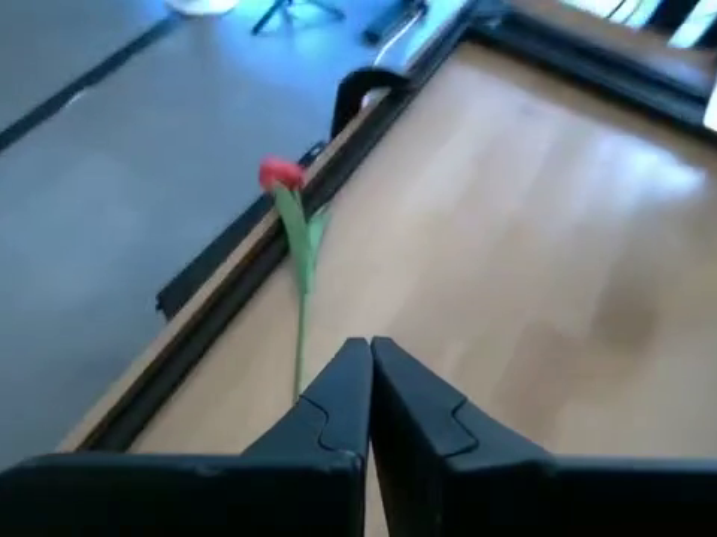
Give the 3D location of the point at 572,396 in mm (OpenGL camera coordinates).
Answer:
(160, -96, -372)

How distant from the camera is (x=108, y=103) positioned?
161.3 centimetres

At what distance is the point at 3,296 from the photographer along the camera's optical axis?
117.8 centimetres

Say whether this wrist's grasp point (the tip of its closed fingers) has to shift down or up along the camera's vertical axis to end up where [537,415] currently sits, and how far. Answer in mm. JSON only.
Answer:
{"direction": "down", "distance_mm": 87}

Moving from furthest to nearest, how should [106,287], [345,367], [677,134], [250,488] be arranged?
[106,287] > [677,134] > [345,367] > [250,488]

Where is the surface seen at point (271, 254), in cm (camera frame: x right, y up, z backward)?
(-7.2, 1.2, -39.3)

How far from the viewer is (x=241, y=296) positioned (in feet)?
1.206

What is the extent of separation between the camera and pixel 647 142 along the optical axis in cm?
53.8

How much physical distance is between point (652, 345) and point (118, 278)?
1.230 metres

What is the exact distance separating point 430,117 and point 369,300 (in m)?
0.234

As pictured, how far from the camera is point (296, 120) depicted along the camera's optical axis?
5.609ft

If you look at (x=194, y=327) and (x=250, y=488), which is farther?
(x=194, y=327)

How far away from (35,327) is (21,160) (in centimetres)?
59.9

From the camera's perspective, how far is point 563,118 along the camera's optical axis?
1.776 feet

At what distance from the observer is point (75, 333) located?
1.158m

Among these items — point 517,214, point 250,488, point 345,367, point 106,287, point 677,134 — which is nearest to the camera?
point 250,488

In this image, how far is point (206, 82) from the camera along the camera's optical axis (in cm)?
175.7

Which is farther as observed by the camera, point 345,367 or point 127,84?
point 127,84

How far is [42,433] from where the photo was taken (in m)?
1.024

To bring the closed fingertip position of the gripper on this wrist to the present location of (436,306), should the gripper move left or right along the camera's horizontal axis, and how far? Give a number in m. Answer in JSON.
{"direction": "right", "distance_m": 0.060}

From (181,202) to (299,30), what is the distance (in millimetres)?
1016

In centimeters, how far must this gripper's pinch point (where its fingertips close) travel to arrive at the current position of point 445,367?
27.2

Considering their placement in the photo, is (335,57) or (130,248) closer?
(130,248)

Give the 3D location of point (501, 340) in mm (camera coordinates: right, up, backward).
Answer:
(111, -57, -387)

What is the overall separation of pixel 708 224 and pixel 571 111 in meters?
0.179

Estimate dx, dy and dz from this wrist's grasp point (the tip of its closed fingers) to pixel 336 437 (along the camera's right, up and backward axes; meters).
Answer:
(-0.006, -0.001, 0.049)

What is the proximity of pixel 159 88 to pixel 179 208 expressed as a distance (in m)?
0.577
